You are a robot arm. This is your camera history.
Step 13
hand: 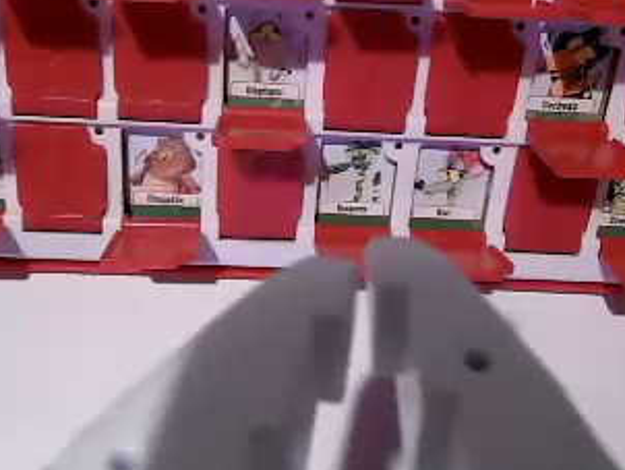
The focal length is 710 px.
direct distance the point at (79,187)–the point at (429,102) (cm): 11.4
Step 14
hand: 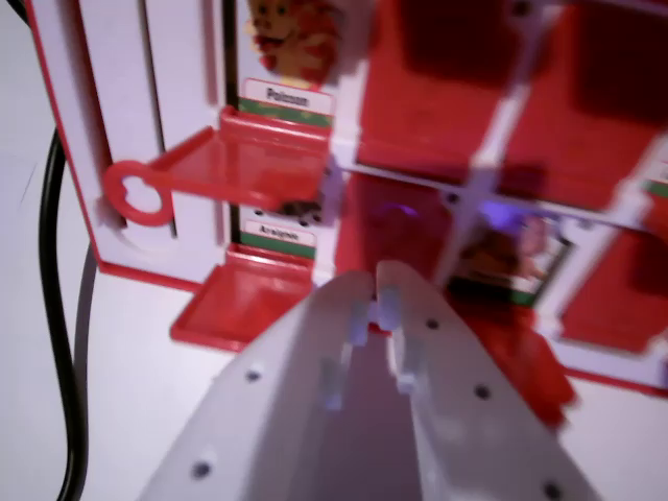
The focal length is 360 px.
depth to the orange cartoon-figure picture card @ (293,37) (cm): 7.9
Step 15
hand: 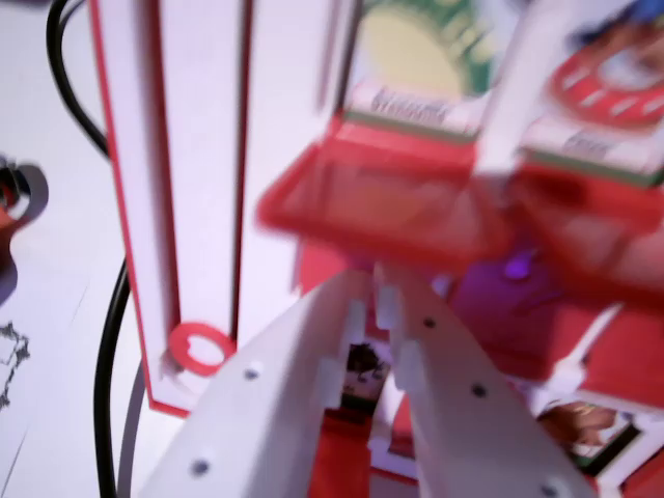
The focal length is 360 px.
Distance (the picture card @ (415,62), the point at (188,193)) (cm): 5.1
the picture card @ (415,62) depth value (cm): 6.1
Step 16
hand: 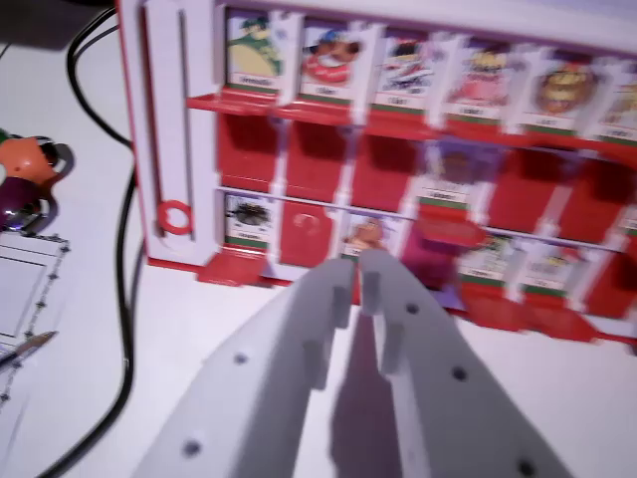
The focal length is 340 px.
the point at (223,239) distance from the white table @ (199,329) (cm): 5.3
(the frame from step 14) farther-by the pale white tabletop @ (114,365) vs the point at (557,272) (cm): 2.4
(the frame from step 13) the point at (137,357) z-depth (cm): 24.2
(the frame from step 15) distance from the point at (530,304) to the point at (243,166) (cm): 6.3
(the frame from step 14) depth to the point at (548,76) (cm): 6.9
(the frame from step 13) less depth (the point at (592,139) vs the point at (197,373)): point at (197,373)
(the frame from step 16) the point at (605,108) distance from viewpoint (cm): 13.9
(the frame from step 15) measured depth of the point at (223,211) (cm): 7.5
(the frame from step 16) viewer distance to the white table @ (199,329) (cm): 19.4
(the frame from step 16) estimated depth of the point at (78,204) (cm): 21.8
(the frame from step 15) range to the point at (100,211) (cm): 14.4
